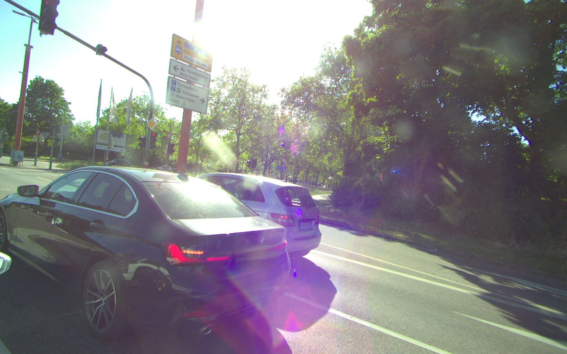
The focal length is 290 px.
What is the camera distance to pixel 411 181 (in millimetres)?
15287

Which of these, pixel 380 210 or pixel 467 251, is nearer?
pixel 467 251

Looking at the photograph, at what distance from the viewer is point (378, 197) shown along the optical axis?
1542cm

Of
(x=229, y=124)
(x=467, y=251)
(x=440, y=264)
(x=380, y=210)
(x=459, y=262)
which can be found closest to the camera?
(x=440, y=264)

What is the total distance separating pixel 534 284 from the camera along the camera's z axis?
696 centimetres

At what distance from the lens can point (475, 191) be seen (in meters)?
12.8

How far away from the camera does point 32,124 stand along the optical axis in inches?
1971

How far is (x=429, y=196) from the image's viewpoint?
14432mm

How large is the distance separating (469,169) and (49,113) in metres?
65.8

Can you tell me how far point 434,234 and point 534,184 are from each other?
536 centimetres

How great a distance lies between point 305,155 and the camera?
30640mm

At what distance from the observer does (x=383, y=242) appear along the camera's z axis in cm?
1028

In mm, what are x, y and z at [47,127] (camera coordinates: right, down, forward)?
(-43925, -10278, 53894)

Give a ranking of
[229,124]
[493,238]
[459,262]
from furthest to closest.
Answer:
[229,124], [493,238], [459,262]

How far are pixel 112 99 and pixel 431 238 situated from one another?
1520 inches

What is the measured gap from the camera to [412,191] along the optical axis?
1486cm

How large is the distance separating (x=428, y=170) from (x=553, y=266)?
26.0ft

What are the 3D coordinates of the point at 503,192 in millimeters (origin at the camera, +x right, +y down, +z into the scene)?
(9795, 312, 13072)

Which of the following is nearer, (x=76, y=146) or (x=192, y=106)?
(x=192, y=106)

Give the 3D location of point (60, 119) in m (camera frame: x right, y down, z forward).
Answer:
(-40.23, -11.41, 52.28)

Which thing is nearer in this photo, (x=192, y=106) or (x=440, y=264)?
(x=440, y=264)

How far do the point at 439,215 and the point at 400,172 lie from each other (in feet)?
15.4

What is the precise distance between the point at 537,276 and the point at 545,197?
5.92 m
